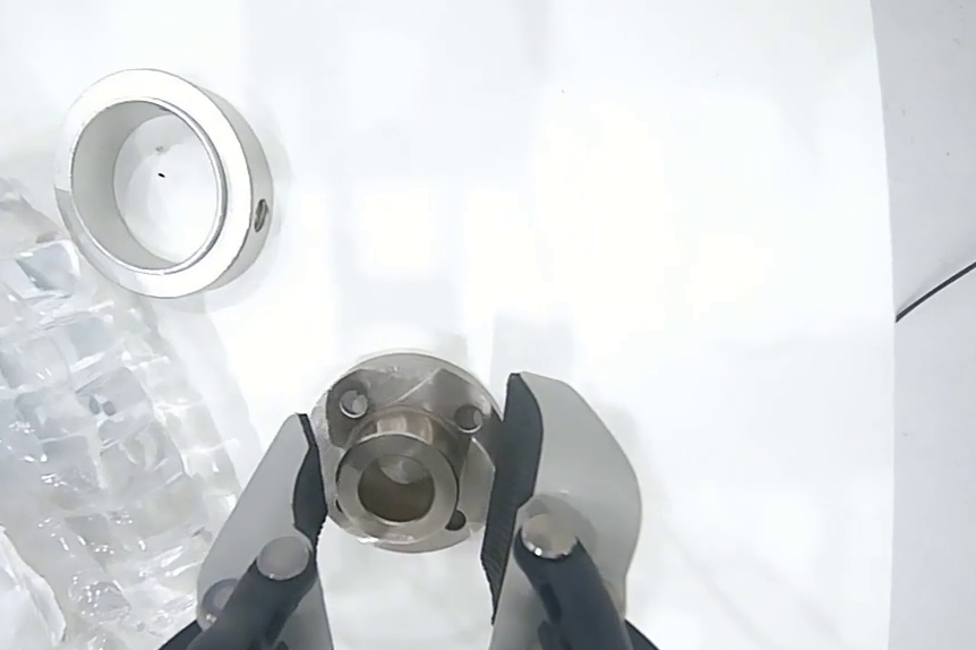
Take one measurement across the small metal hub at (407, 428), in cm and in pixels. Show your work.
Real size ~ 4.6 cm
Edges: (393, 353), (430, 549)
Apparent size = sqrt((430 - 393)**2 + (549 - 353)**2) = 199 px
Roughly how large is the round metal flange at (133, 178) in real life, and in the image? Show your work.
Real size ~ 5.1 cm
Edges: (56, 161), (271, 210)
Apparent size = sqrt((271 - 56)**2 + (210 - 161)**2) = 221 px
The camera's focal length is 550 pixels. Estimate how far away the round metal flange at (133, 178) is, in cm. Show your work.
Distance from the camera = focal length * real size / apparent size = 550 * 5.1 / 221 = 12.7 cm
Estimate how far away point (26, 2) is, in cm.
12.4
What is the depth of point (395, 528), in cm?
12.4
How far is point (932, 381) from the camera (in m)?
0.65
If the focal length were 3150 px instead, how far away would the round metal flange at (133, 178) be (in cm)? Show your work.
Distance from the camera = focal length * real size / apparent size = 3150 * 5.1 / 221 = 72.7 cm
